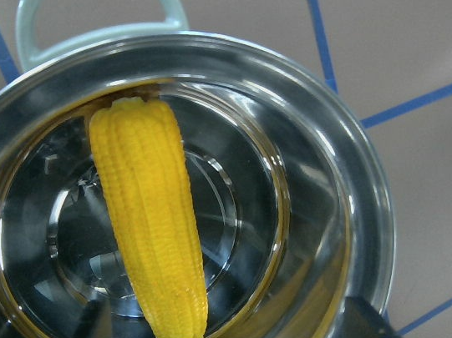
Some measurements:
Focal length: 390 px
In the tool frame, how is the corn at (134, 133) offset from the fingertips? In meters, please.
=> left: 0.043 meters; up: 0.071 meters; forward: 0.046 meters
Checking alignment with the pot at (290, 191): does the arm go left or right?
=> right
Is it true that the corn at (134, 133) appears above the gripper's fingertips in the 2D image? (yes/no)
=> yes
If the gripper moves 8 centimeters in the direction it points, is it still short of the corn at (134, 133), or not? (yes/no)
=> no
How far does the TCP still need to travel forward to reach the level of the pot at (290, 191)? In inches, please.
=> 4.2 inches
